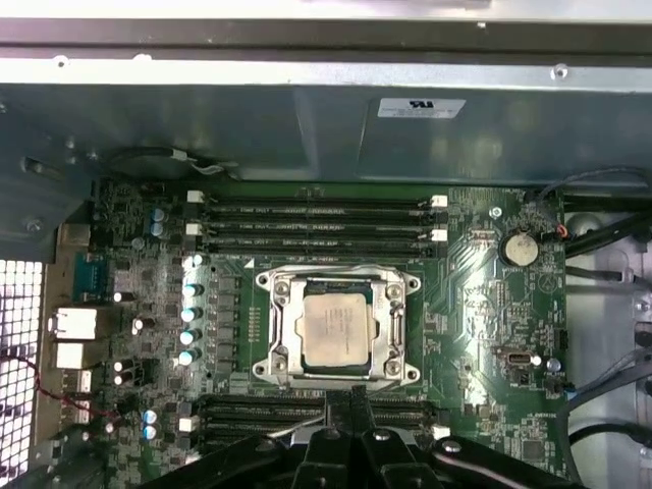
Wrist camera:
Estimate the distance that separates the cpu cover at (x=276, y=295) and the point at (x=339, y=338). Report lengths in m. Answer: Measured point to point, the cpu cover at (x=276, y=295) and the point at (x=339, y=338) are 0.046 m apart.
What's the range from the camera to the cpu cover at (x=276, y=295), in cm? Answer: From the viewpoint of this photo, the cpu cover at (x=276, y=295) is 24.8 cm away.
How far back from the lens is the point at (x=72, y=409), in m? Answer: The point at (x=72, y=409) lies at roughly 0.235 m from the camera.
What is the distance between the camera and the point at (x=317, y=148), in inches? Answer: In this image, the depth of the point at (x=317, y=148) is roughly 7.7 in.
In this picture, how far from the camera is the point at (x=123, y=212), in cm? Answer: The estimated depth of the point at (x=123, y=212) from the camera is 26.0 cm.
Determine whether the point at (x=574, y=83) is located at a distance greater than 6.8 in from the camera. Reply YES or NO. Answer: NO.
